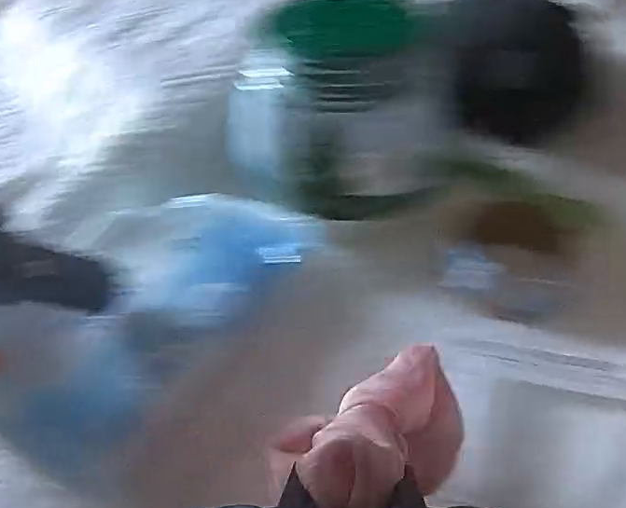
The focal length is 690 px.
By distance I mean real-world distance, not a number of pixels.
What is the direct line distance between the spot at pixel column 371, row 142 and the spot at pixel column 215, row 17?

Roughly 15.9 centimeters.

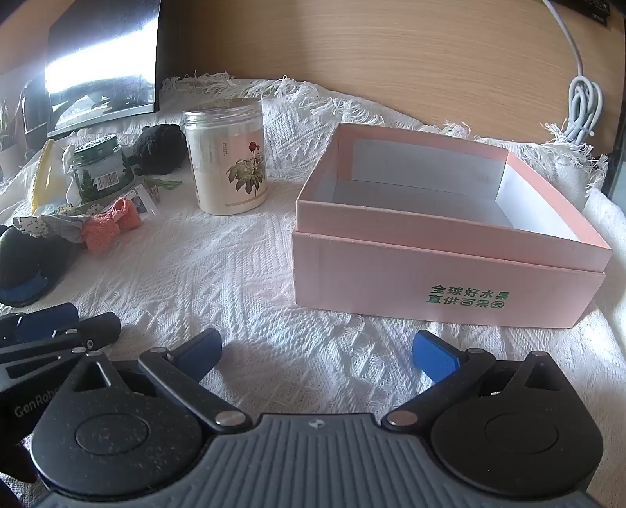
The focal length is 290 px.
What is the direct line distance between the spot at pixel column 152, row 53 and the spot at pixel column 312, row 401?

Roughly 50.8 centimeters.

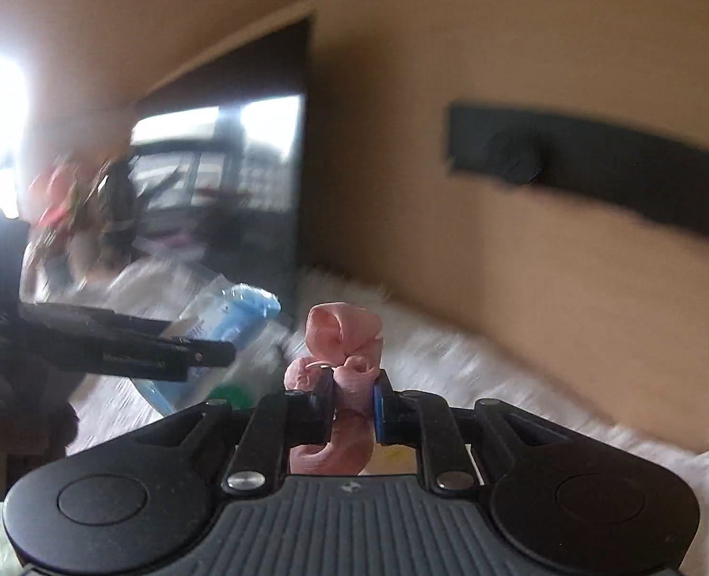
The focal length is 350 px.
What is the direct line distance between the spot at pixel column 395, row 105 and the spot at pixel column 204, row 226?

Roughly 38.4 centimeters.

